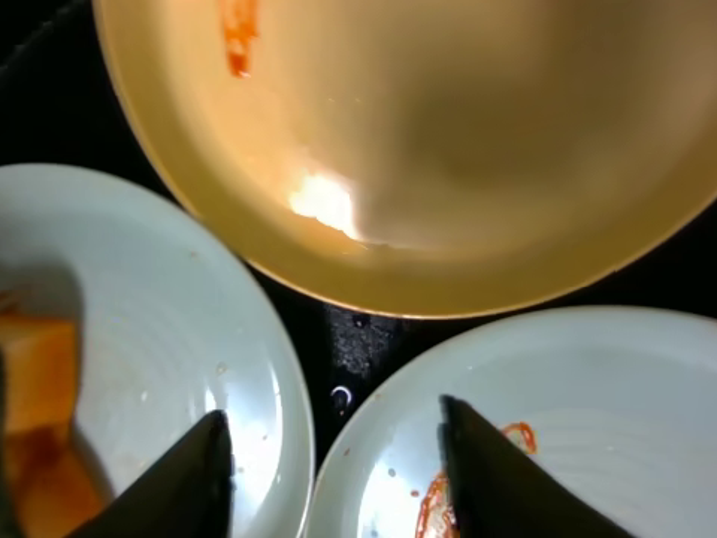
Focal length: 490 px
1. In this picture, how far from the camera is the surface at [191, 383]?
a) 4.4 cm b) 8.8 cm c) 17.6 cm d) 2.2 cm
c
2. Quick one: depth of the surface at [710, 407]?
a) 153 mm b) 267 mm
a
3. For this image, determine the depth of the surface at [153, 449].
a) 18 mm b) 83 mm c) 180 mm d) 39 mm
c
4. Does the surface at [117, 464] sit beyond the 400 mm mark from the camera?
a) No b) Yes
a
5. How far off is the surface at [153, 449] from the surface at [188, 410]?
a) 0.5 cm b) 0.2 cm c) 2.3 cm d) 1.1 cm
c
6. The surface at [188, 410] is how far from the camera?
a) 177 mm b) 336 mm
a
